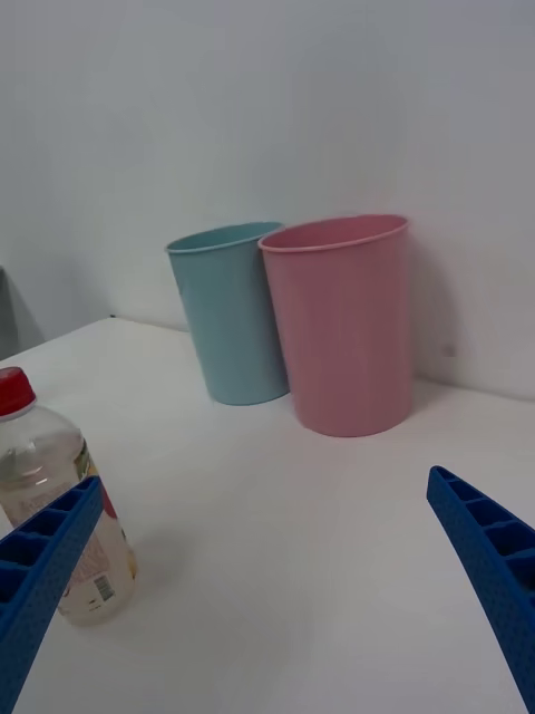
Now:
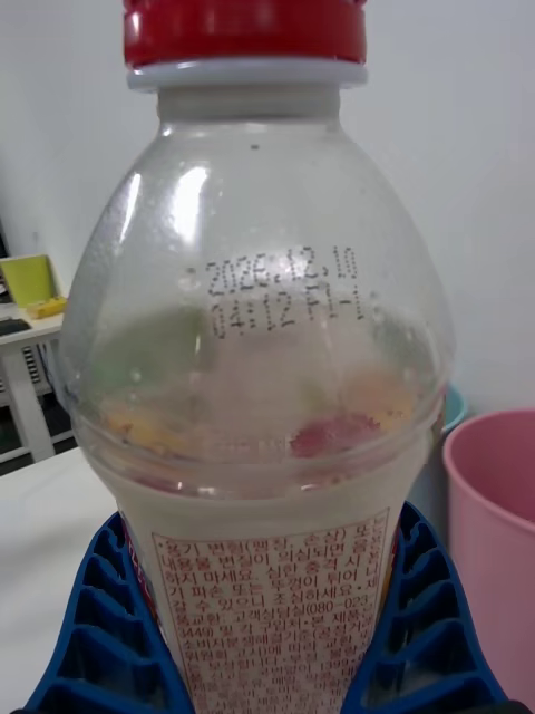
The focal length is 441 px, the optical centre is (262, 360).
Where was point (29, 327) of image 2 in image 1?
out of view
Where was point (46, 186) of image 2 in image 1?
out of view
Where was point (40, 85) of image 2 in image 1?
out of view
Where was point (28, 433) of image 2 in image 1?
out of view
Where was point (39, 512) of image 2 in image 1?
out of view
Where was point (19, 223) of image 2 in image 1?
out of view
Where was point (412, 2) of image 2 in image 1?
out of view
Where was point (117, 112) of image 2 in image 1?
out of view
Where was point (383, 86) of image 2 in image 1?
out of view
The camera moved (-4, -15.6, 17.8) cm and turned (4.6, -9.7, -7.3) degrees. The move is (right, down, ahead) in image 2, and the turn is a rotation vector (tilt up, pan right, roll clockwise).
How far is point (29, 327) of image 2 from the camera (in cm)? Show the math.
Same point in image 1: out of view, so can't triangulate
Depth by eye ≈ 152.6 cm
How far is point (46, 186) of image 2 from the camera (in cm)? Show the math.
Same point in image 1: out of view, so can't triangulate
Depth by eye ≈ 154.0 cm
